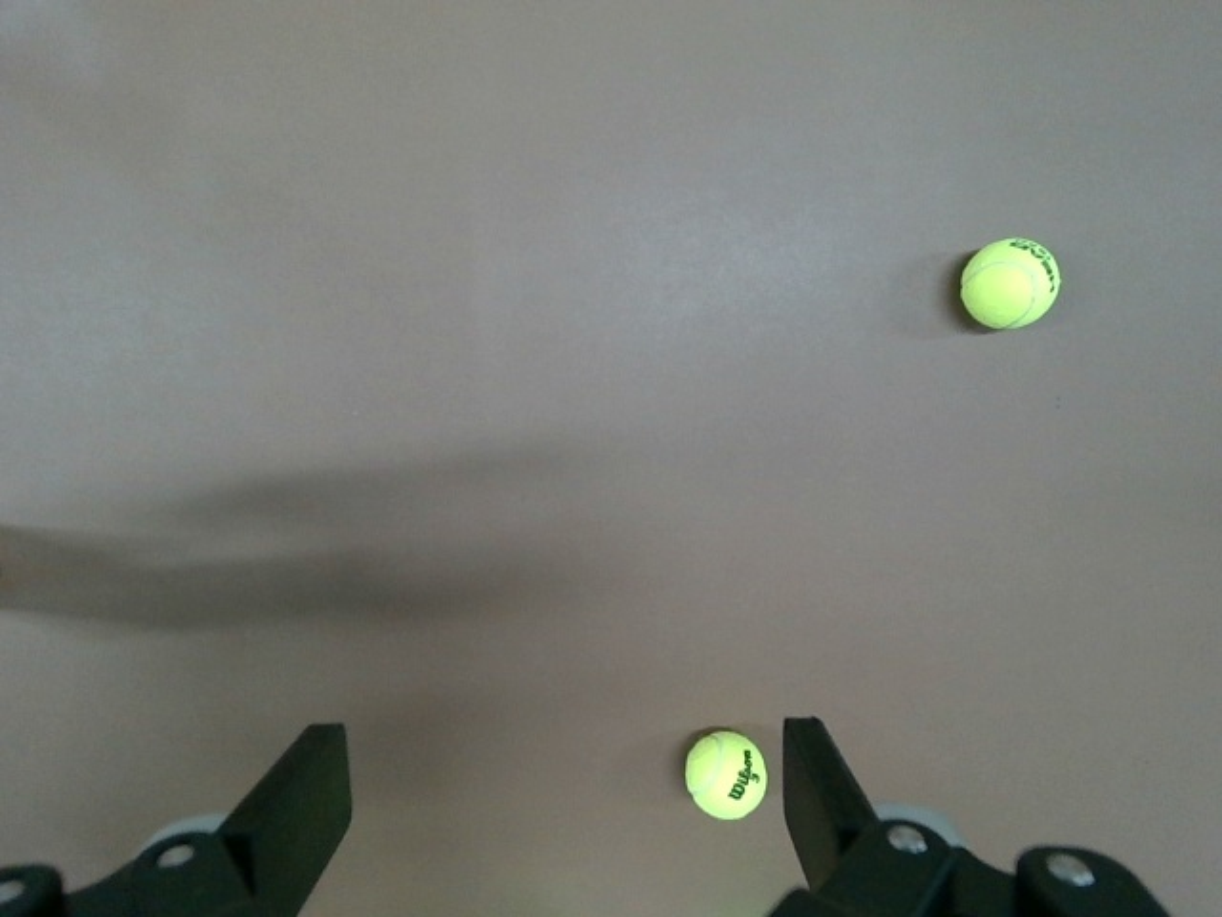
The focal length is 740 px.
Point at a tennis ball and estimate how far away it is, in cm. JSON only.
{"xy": [1012, 277], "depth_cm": 53.1}
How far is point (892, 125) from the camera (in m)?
0.567
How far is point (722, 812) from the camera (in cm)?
59.8
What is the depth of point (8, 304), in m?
0.589
